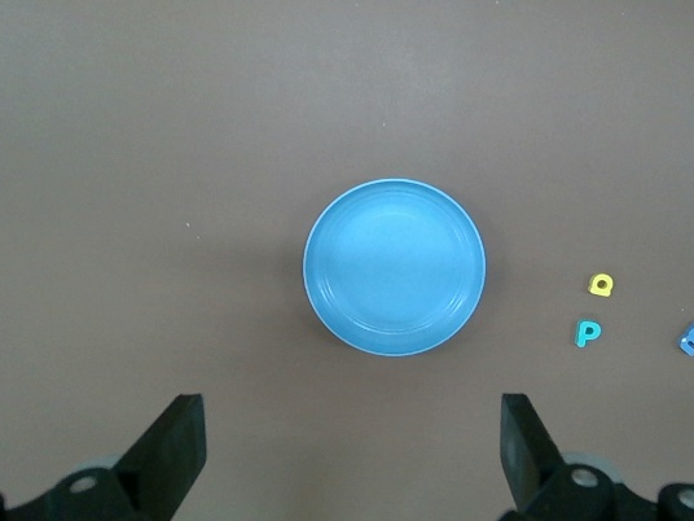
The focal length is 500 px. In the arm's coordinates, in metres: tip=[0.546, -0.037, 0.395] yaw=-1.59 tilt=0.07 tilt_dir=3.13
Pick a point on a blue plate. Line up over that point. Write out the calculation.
Blue plate: pixel (395, 255)
Going straight down, the gripper lands at: (376, 216)
Gap right in the picture ≈ 0.020 m
Gap up in the picture ≈ -0.045 m
Picture right, in the arm's axes = (cos(yaw), sin(yaw)) = (cos(-1.59), sin(-1.59)) = (-0.019, -1.000)
Picture up, in the arm's axes = (-sin(yaw), cos(yaw)) = (1.000, -0.019)
Move = gap right × picture right + gap up × picture up = 0.020 × (-0.019, -1.000) + (-0.045) × (1.000, -0.019) = (-0.045, -0.019) m
Target = tip + move = (0.546, -0.037) + (-0.045, -0.019) = (0.501, -0.056) m
Distance to move = √((-0.045)² + (-0.019)²) = 0.049 m
Lined up before the move (within 0.02 m)? 0.049 ≥ 0.02, so no
